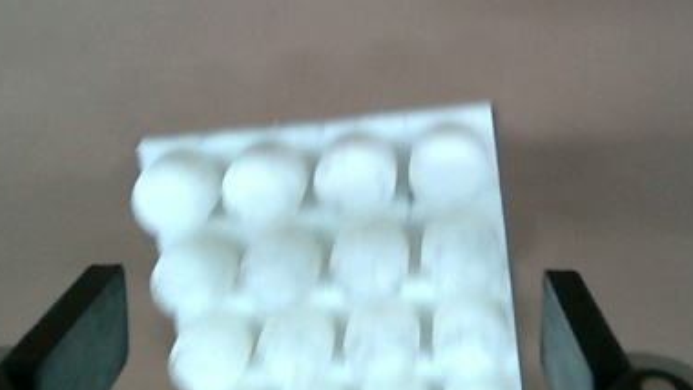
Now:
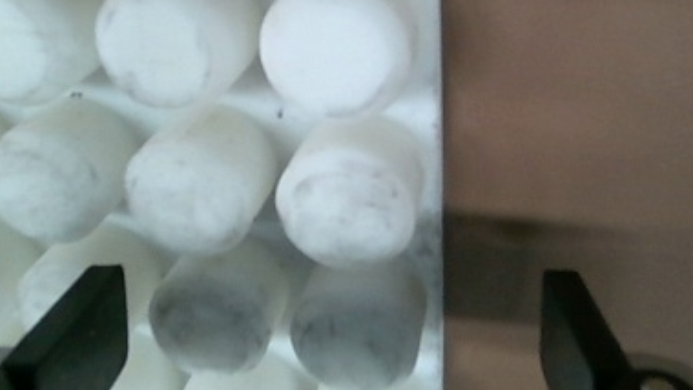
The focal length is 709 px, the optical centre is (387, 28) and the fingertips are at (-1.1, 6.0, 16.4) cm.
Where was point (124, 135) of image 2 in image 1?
[315, 241]
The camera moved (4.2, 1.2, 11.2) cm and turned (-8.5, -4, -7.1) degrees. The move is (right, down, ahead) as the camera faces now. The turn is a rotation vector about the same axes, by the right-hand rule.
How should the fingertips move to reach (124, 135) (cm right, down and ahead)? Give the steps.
Match in image 1: (315, 241)
Lens distortion: small
Without the rotation = (315, 241) rotated by (8.5, 4, 7.1) degrees = (348, 123)
Shift in x = 348 - 124 = 224 px
Pixels from centre = 348 - 387 = -39 px
Depth = (focal length * move right - pixels from centre * move ahead) / shift = (709 * 4.2 - (-39) * 11.2) / 224 = (2977.8 - (-436.8)) / 224 = 3414.6 / 224 = 15.2 cm
Right of the camera = (x - centre x) * depth / focal length = (124 - 387) * 15.2 / 709 = -5.6 cm
Down from the camera = (y - centre y) * depth / focal length = (135 - 28) * 15.2 / 709 = 2.3 cm
From the fingertips = (right, down, depth) - fingertips = (-5.6, 2.3, 15.2) - (-1.1, 6.0, 16.4) = (-4.5, -3.7, -1.2) cm
Between the fingers? no
